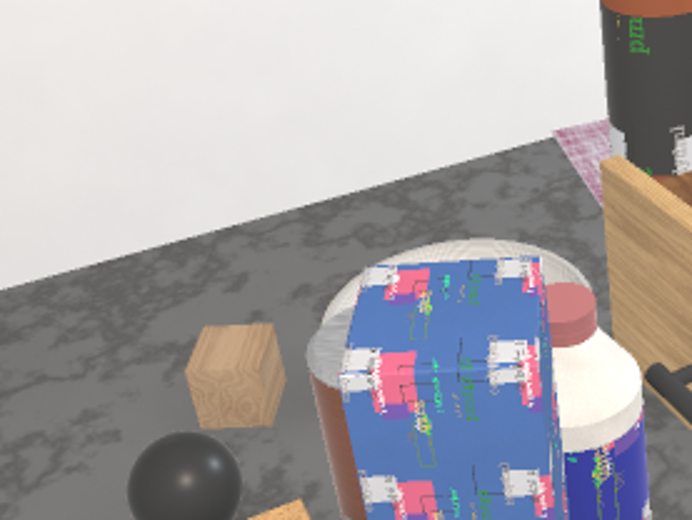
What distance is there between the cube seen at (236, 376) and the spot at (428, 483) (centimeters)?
Best guess: 26 cm.

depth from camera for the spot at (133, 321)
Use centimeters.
87 cm or so.

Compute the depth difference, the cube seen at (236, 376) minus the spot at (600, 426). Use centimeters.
Something like 17 cm.

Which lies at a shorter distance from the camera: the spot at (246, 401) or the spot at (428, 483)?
The spot at (428, 483) is nearer the lens.

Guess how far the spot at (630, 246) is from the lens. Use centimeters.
It's about 66 cm away.

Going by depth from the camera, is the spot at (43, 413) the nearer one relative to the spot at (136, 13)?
yes

